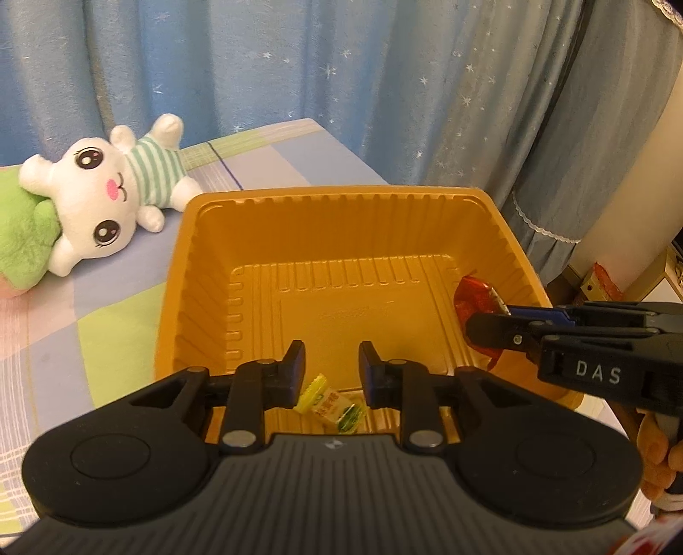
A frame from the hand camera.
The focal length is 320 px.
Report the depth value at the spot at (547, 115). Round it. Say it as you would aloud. Eighty-three centimetres
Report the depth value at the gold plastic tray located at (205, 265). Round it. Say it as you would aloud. Twenty-three centimetres
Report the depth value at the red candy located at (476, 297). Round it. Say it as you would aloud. Eighteen centimetres
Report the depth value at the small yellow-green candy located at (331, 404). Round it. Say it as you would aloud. Twenty centimetres
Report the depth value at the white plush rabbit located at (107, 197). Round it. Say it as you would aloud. Twenty-four centimetres
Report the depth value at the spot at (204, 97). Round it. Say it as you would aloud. Forty-five centimetres
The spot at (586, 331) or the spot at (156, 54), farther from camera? The spot at (156, 54)
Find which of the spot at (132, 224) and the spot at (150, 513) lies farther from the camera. The spot at (132, 224)
